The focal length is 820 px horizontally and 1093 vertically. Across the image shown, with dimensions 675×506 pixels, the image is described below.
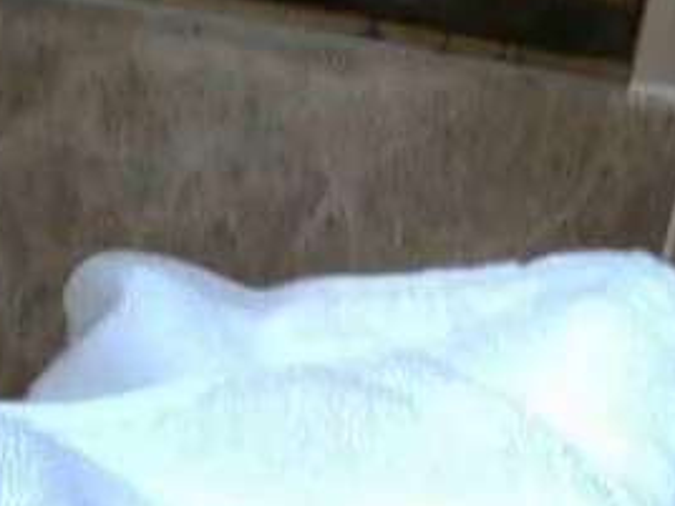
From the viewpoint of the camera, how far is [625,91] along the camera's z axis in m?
0.450

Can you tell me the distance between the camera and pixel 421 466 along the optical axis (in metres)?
0.203

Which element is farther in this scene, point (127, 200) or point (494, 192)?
point (494, 192)

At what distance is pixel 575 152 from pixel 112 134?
0.249 meters

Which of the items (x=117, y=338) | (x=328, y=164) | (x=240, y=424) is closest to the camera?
(x=240, y=424)

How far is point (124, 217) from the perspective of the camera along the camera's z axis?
0.994 ft

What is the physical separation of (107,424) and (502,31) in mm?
243

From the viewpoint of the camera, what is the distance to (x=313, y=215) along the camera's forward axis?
0.349 m

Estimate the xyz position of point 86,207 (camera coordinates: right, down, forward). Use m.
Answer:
(-0.088, -0.012, 0.294)

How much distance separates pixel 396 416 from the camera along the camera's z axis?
8.37 inches

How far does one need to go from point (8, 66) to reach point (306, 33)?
0.363 feet

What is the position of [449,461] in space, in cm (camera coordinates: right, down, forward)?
(2.8, 3.9, 20.5)

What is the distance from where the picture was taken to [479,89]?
0.386 metres

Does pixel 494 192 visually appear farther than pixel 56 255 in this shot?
Yes

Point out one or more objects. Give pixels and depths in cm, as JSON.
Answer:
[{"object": "towel", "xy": [391, 444], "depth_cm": 20.7}]

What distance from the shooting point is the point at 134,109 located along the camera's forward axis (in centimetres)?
29.4

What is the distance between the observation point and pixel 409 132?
368 mm

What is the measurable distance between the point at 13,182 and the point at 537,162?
25.4 centimetres
